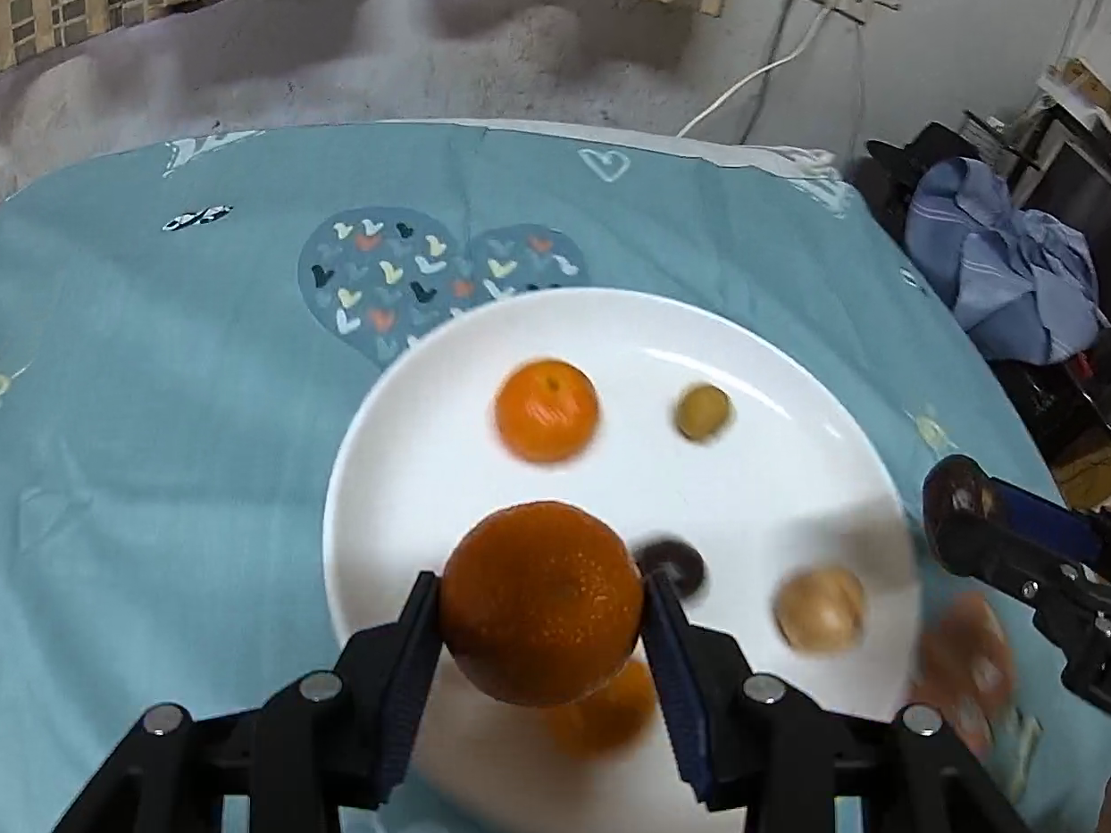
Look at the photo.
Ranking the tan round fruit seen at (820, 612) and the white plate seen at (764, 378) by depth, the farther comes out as the white plate.
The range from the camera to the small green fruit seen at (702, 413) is 25.0 cm.
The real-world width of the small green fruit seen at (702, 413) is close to 2.9 cm.
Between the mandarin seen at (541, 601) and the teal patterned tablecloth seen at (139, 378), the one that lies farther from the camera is the teal patterned tablecloth.
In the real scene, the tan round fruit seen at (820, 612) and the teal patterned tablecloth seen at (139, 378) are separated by 33.8 cm, point to point.
